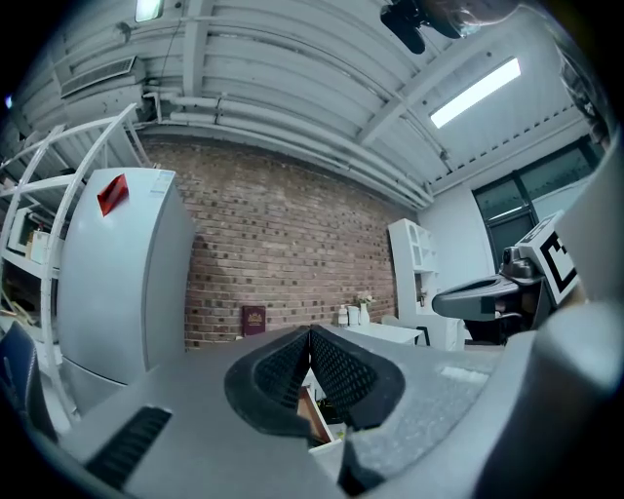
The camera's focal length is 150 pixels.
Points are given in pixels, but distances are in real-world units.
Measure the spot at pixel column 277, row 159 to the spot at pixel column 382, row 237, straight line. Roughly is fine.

1.6m

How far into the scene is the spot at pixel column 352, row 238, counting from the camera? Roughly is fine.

1.6m

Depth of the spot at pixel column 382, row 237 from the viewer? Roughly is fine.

1.8m

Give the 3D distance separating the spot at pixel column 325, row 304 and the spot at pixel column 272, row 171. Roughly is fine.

1.4m

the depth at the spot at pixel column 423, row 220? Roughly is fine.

2.4m

